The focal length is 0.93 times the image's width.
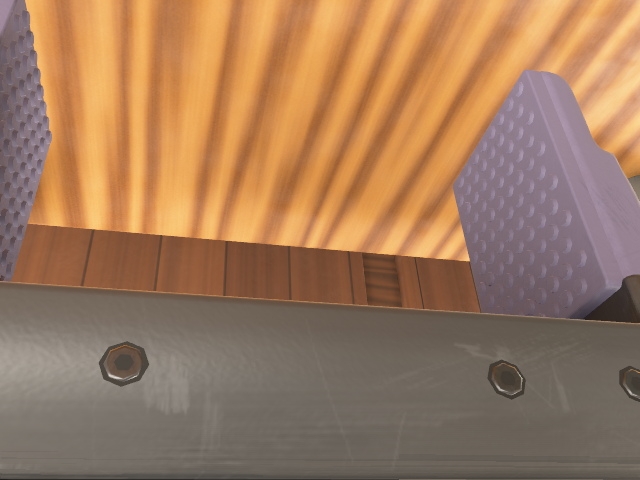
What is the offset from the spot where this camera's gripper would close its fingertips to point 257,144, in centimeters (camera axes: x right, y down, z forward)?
(-5.0, -6.1, 43.9)

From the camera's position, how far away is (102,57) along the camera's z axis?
478mm

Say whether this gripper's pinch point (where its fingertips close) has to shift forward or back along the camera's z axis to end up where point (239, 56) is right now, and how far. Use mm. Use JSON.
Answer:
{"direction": "forward", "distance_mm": 356}

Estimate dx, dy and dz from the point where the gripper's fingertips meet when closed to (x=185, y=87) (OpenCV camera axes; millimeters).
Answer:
(-105, -100, 379)

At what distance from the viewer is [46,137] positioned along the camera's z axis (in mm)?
127

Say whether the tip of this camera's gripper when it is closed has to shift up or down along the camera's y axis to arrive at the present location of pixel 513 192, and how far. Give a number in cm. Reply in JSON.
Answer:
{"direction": "down", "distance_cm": 1.9}

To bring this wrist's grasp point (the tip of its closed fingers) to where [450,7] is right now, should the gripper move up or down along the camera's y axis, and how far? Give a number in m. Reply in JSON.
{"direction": "up", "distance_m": 0.149}

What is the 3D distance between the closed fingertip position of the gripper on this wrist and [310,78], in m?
0.393

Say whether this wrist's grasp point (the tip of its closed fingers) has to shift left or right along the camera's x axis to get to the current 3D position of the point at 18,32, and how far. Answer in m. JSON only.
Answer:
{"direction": "left", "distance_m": 0.043}

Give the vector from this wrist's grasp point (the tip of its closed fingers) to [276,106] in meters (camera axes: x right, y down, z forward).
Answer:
(-0.030, -0.089, 0.402)

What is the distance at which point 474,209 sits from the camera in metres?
0.139

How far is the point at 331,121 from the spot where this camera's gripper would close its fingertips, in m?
0.428

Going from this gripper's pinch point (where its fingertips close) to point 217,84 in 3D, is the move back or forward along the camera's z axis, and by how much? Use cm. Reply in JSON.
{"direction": "forward", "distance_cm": 37.8}

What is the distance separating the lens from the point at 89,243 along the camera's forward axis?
1.069m

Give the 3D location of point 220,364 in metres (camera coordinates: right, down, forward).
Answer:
(-0.011, 0.013, 0.064)

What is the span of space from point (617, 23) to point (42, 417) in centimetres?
53.1

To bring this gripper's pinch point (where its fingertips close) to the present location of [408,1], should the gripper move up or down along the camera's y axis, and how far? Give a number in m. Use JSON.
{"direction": "up", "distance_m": 0.151}

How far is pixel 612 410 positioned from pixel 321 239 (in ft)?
2.067

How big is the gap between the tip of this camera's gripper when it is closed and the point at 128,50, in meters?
0.393

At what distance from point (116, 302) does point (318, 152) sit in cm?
52.4
